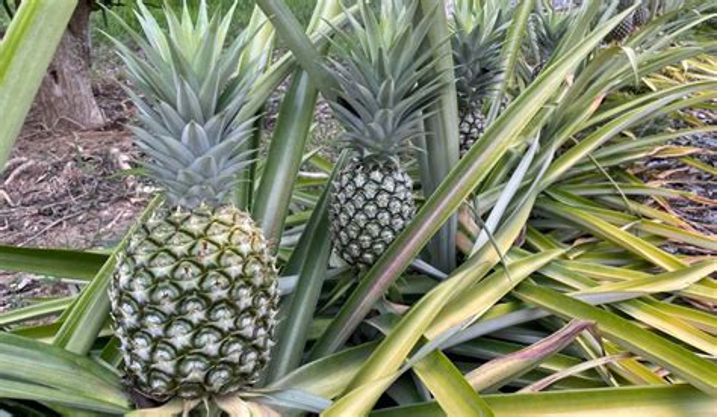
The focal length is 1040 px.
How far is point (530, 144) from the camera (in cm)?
138.8
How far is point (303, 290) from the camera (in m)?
1.10
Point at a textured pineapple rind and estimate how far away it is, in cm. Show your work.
Pixel: (195, 302)
Endpoints: (183, 396), (206, 206)
Span in the image = √((206 - 183)² + (396 - 206)²) = 191 px
Real span ≈ 17.3 cm
Depth = focal length × real span / span in the image = 1040 × 17.3 / 191 = 94.2 cm
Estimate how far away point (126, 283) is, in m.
0.94
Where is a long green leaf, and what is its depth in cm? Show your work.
Pixel: (453, 192)
Endpoints: (313, 352), (622, 14)
Span in the image = √((622 - 313)² + (352 - 14)²) = 458 px
Real span ≈ 50.1 cm
Depth = focal length × real span / span in the image = 1040 × 50.1 / 458 = 113.8 cm
